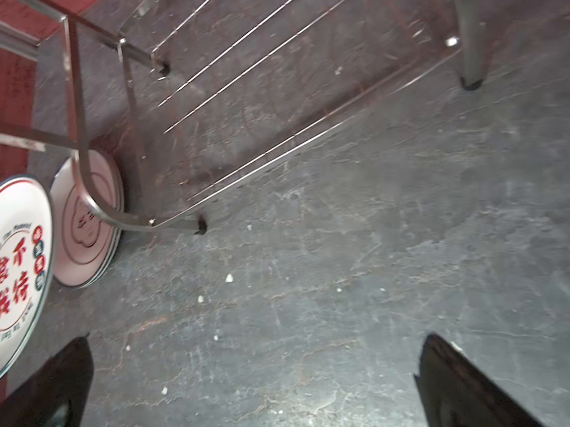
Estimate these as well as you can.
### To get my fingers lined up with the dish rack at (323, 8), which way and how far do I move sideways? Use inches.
right by 3.0

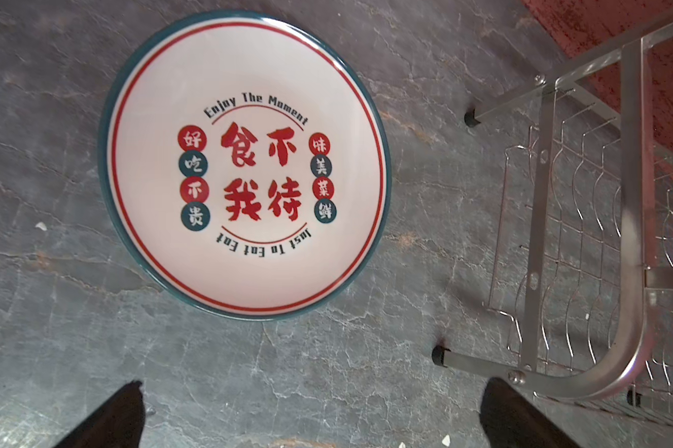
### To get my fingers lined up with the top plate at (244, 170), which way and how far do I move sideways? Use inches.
left by 2.0

